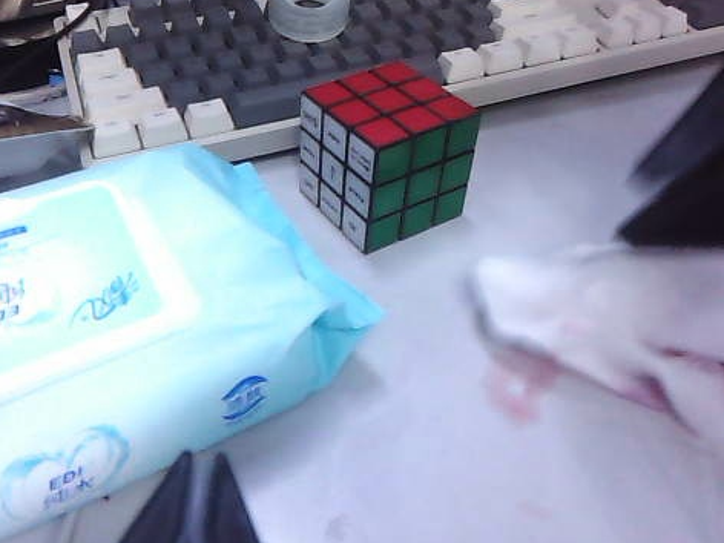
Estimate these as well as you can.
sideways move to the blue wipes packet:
Left 57 millimeters.
